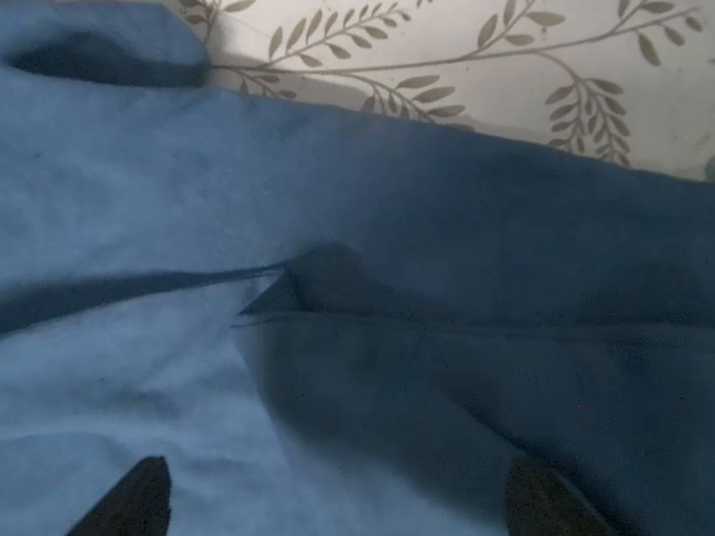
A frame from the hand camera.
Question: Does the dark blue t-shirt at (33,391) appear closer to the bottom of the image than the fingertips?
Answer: No.

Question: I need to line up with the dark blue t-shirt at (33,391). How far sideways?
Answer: From here, 9.2 centimeters to the left.

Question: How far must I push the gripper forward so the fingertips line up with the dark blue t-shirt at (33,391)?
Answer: It's 4.0 centimeters.

